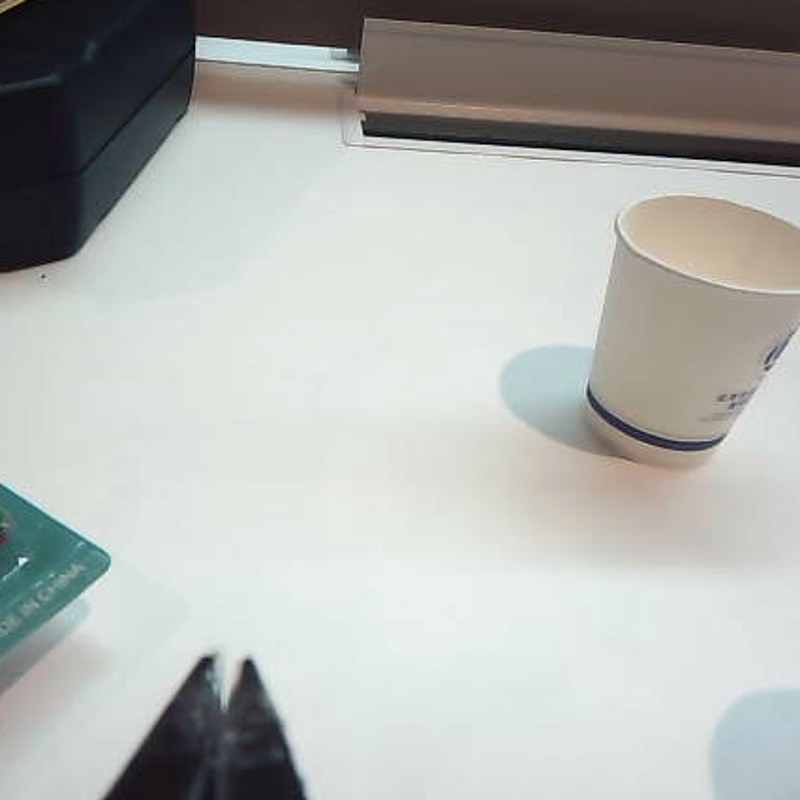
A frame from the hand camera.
Input: Is the separation between the paper cup @ x=660, y=382 and the tool tip below 14 cm? Write 1 for yes and 0 for no.
Output: 0
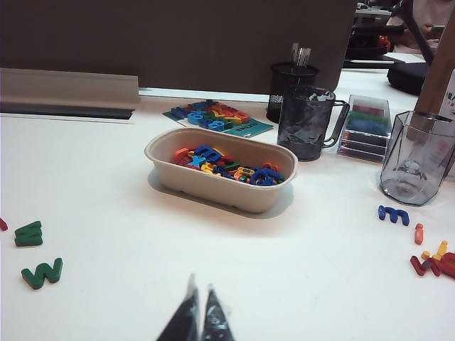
Input: Is the separation between the cup @ x=308, y=104 and the tool tip below 20 cm? Write 1 for yes and 0 for no.
Output: 0
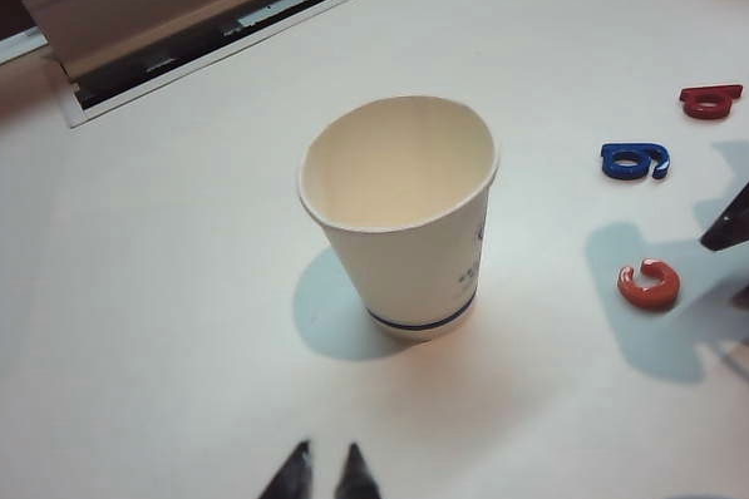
Input: Is the separation between the paper cup @ x=398, y=174 and the tool tip below 8 cm? Write 1 for yes and 0 for no.
Output: 0
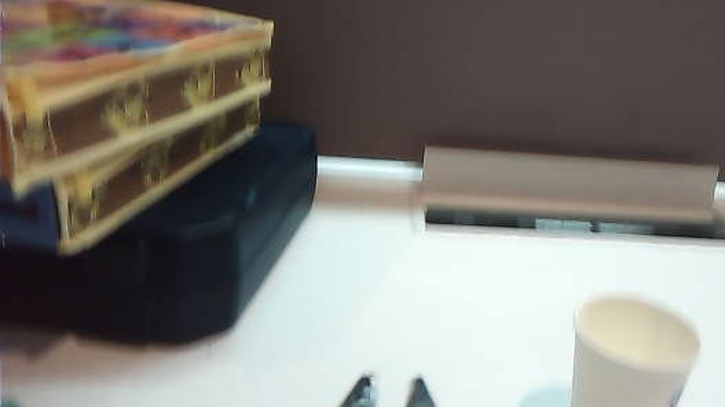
Input: Is the separation between the cup and the tool tip below 40 cm? Write 1 for yes and 0 for no.
Output: 1
